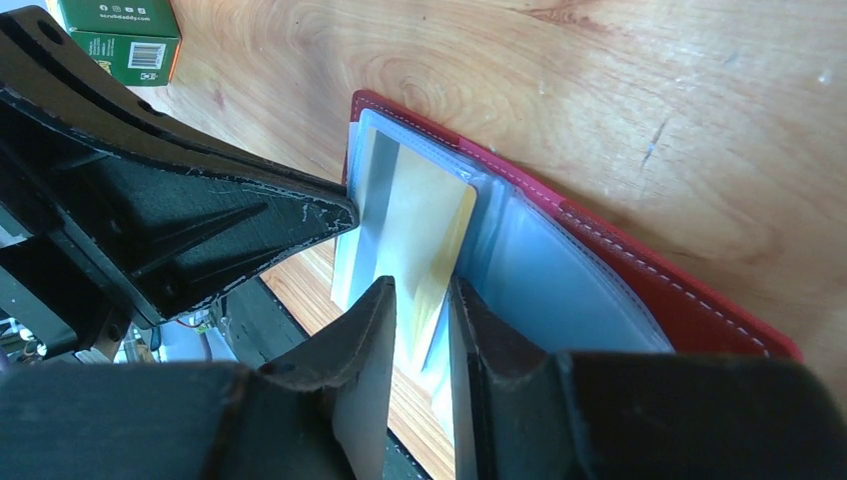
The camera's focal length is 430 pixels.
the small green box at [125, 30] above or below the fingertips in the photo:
above
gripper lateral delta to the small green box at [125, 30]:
left: 20.2 centimeters
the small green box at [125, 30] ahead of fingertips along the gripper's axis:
22.0 centimeters
